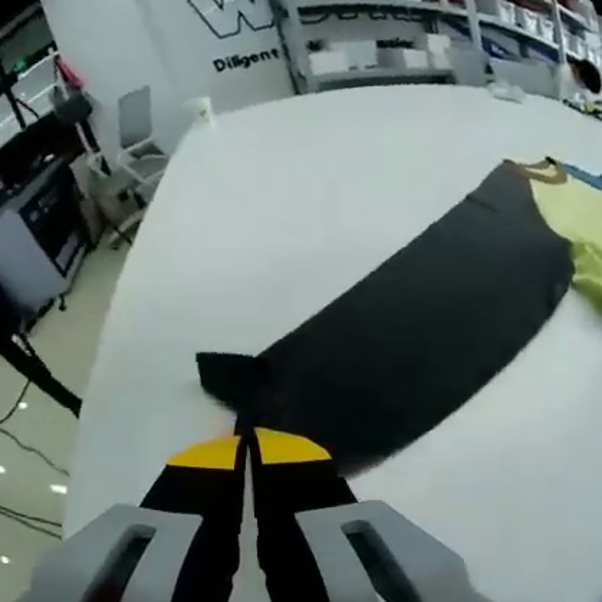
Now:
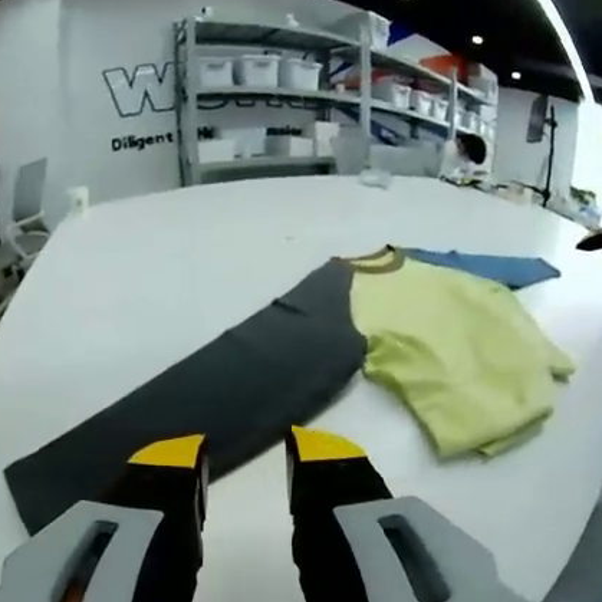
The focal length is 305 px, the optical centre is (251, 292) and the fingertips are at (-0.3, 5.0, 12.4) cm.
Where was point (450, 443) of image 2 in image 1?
out of view
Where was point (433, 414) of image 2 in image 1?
out of view
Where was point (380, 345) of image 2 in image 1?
[582, 253]
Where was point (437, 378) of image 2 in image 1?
out of view
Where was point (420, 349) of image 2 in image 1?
out of view
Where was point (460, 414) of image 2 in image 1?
out of view
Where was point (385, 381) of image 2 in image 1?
[592, 293]
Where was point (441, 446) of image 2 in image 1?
out of view
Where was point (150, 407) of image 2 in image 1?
[381, 306]
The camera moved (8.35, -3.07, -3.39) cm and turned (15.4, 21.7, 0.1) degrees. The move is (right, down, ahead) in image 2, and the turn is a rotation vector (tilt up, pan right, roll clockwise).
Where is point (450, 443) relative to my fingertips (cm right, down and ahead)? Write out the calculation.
In image 1: out of view, so can't triangulate
Depth ≈ 16.0 cm
Right of the camera ≈ 13.9 cm
Down from the camera ≈ 10.5 cm
Offset = (right, down, depth) - fingertips = (13.9, 10.5, 16.0) - (-0.3, 5.0, 12.4) = (14.2, 5.5, 3.6) cm
If I closed now, would that point be between the fingertips? no
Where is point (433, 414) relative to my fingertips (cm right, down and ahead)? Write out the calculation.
In image 1: out of view, so can't triangulate
Depth ≈ 18.8 cm
Right of the camera ≈ 13.8 cm
Down from the camera ≈ 9.3 cm
Offset = (right, down, depth) - fingertips = (13.8, 9.3, 18.8) - (-0.3, 5.0, 12.4) = (14.1, 4.3, 6.4) cm
If I closed now, would that point be between the fingertips? no
